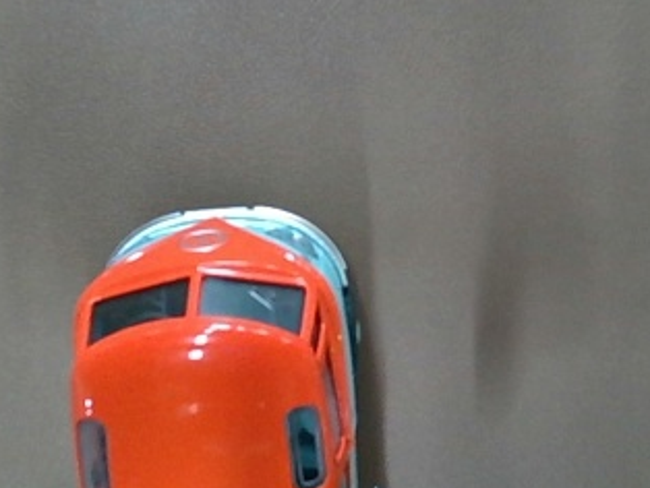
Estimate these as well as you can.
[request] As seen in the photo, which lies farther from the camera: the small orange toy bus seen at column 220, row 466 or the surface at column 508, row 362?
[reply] The surface at column 508, row 362.
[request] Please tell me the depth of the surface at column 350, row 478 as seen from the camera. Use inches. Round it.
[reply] Approximately 6 inches.
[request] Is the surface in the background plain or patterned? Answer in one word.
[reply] Plain
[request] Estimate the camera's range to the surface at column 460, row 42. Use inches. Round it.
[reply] Approximately 6 inches.
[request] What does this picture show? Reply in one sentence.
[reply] A shiny orange toy vehicle with a split windshield and a pale front edge sits on a plain grayish-brown surface, seen from above and partly cut off at the bottom of the picture.
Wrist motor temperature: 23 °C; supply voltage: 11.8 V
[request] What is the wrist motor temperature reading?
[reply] 23 °C
